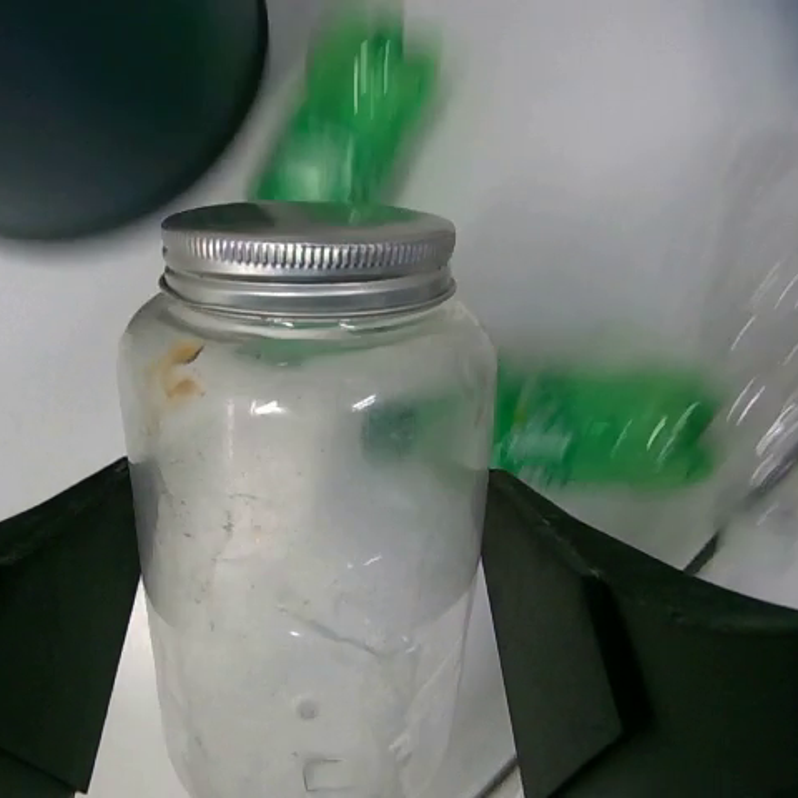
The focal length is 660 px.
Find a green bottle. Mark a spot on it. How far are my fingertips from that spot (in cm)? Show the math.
Where the fingertips would meet: pixel (314, 478), depth ≈ 14.9 cm
Green bottle: pixel (358, 117), depth ≈ 29.6 cm
Forward = object depth - fingertip depth = 29.6 - 14.9 = 14.7 cm
Right of the fingertips ≈ 1.4 cm
Down from the fingertips ≈ -14.8 cm
Distance = √(forward² + right² + down²) = √(14.7² + 1.4² + (-14.8)²) = 20.9 cm
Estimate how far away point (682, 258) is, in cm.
34.1
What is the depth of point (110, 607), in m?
0.122
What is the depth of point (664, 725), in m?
0.064
